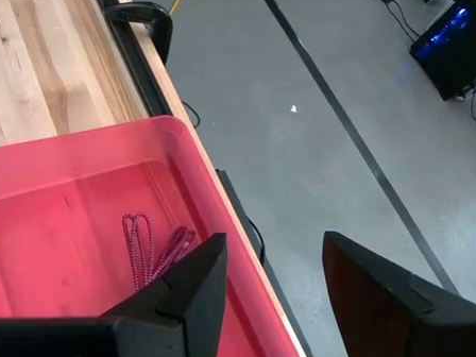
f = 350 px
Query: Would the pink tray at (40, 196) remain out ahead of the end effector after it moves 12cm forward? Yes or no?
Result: Yes
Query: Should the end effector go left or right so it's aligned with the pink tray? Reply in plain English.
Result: Left, that's it.
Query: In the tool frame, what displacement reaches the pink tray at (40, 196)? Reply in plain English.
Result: Go 19.7cm to the left, 6.1cm down and 19.3cm forward.
